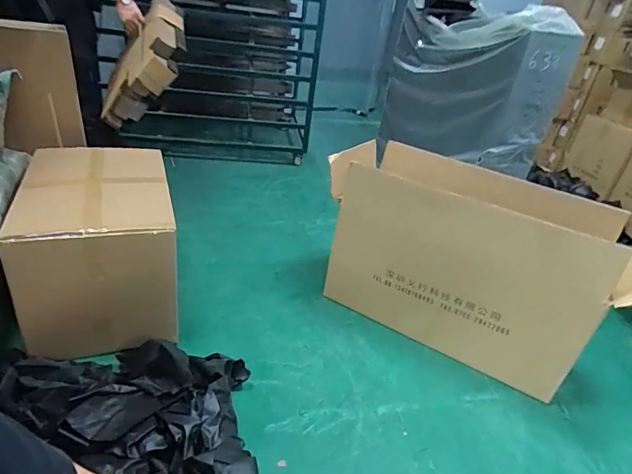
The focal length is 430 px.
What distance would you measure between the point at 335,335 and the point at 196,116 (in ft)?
5.121

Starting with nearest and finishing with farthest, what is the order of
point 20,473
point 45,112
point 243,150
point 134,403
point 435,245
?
point 20,473 < point 134,403 < point 435,245 < point 45,112 < point 243,150

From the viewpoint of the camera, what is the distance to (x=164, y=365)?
42.46 inches

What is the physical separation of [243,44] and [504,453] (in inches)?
90.51

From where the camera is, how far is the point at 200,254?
1.689 metres

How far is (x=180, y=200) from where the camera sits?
1.910 metres

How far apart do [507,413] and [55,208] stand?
142.5 centimetres

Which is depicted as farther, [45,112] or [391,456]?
[45,112]

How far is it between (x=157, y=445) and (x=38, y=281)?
0.504 meters

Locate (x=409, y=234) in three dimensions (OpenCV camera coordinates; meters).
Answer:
(0.285, -0.007, 1.322)

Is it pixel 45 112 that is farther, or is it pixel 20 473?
pixel 45 112

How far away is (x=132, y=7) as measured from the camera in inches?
65.25

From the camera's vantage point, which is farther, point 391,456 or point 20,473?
point 391,456

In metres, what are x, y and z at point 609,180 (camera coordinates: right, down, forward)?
(1.545, -0.300, 2.308)

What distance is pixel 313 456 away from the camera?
3.442ft

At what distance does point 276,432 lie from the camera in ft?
3.555

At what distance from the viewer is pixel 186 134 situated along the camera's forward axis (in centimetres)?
240.1

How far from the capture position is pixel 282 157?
98.31 inches

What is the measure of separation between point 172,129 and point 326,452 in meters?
1.903

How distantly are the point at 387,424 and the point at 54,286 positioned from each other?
37.04 inches

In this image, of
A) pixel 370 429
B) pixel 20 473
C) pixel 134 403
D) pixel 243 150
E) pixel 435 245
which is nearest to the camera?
pixel 20 473

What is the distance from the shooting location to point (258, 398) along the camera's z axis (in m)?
1.173

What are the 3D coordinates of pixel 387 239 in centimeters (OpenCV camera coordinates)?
(22.6, 0.8, 137.4)
